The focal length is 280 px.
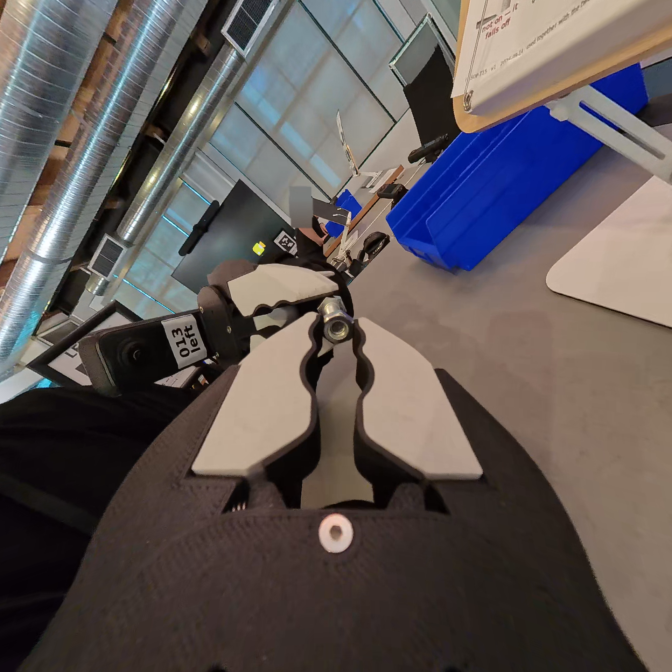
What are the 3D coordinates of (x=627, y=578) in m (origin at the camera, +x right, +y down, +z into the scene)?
(0.140, 0.116, 0.135)

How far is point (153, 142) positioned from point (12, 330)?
3064mm

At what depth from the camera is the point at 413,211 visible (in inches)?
21.16

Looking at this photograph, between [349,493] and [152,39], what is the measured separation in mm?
3722

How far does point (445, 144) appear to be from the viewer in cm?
87.2

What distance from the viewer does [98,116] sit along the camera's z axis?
100.86 inches

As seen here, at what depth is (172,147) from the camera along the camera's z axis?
383.6 cm

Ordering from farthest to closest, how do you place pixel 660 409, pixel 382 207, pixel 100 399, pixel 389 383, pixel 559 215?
pixel 382 207
pixel 100 399
pixel 559 215
pixel 660 409
pixel 389 383

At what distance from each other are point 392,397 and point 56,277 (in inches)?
190.15

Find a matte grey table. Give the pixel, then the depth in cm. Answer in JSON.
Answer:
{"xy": [491, 363], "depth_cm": 27.2}

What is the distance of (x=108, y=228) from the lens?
4.34 metres

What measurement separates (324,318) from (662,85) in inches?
20.59

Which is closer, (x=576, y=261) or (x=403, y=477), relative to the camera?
(x=403, y=477)

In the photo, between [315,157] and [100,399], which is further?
[315,157]

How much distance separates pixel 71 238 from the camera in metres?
3.20

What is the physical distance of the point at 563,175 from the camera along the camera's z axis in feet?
1.16

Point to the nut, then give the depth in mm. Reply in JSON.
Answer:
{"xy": [336, 329], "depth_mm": 132}

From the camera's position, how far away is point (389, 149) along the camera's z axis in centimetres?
456.4

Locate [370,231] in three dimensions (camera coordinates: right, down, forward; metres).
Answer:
(0.178, -0.545, 1.470)
